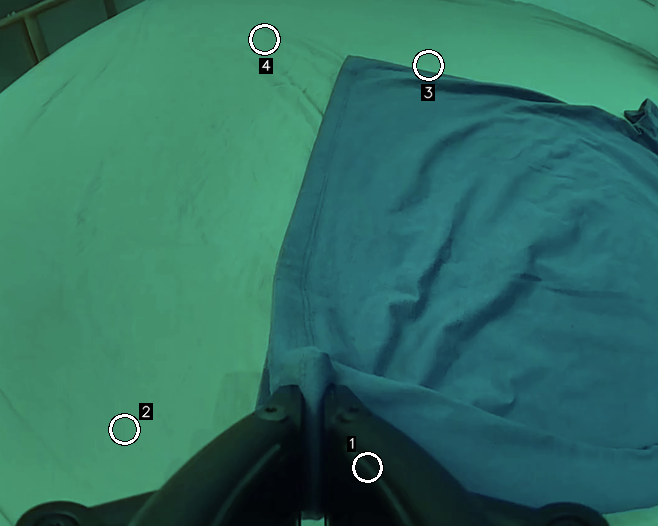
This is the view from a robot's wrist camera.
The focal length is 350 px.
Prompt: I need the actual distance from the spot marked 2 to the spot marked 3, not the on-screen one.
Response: 21.5 in

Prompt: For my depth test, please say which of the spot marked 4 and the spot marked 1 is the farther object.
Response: the spot marked 4

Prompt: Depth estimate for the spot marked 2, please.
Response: 6.6 in

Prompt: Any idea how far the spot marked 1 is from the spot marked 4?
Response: 23.6 in

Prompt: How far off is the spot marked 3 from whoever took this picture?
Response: 17.6 in

